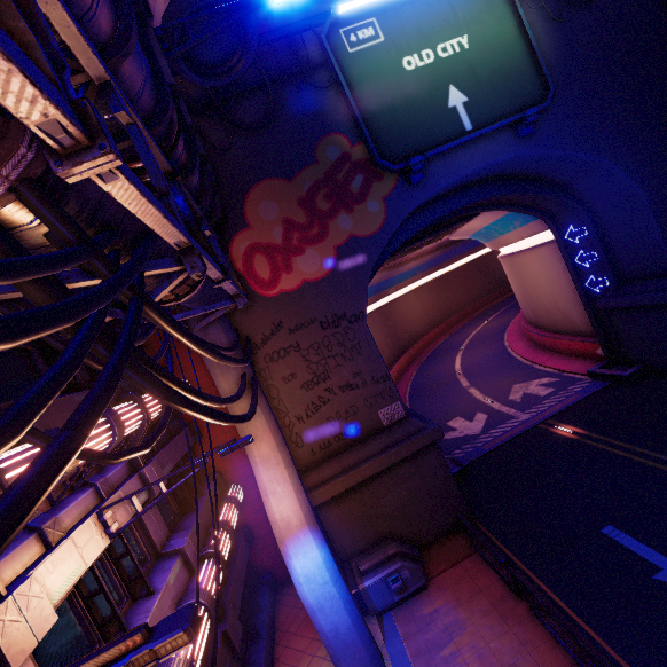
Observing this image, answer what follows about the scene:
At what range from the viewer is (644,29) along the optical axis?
15366 millimetres

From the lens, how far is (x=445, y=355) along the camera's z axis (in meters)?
40.1

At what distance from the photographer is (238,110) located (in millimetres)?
13078

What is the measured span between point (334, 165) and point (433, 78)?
4.83 m

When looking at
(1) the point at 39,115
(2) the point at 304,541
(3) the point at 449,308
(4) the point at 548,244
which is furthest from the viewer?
(3) the point at 449,308

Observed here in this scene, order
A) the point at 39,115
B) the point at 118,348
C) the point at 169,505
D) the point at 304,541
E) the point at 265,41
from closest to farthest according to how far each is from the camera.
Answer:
1. the point at 39,115
2. the point at 118,348
3. the point at 304,541
4. the point at 169,505
5. the point at 265,41

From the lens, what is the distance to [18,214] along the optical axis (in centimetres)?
277

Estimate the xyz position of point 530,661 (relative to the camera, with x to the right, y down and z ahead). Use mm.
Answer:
(4554, 7601, 8398)

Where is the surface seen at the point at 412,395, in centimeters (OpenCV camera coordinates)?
(688, 545, 3194)

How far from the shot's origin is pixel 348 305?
13.5m

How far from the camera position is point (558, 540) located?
37.3 ft

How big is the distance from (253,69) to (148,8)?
3.49 m

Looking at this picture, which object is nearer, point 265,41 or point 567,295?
point 265,41

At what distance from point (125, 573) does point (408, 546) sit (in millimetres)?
8493

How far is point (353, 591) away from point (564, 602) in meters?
5.80

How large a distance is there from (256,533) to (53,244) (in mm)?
14764

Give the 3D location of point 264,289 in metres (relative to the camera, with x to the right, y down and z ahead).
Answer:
(-2.47, -1.58, 13.14)

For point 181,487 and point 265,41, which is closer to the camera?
point 181,487

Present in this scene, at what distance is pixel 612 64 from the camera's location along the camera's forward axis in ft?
49.7

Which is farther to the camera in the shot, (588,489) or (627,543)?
(588,489)

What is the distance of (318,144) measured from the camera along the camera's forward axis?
13.4 m

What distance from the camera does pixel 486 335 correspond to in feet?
133

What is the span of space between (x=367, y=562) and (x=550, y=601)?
5.21 meters
